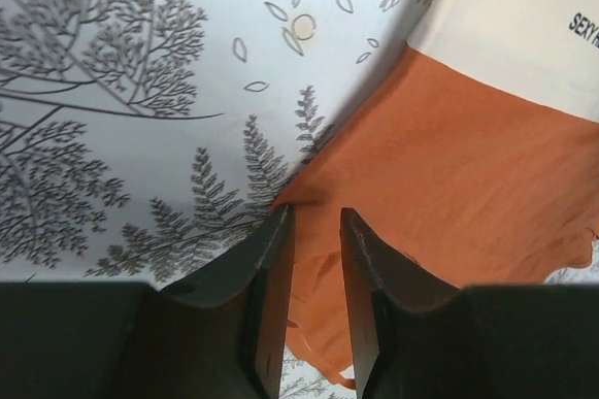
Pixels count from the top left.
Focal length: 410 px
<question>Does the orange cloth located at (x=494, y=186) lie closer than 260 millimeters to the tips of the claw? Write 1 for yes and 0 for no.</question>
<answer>1</answer>
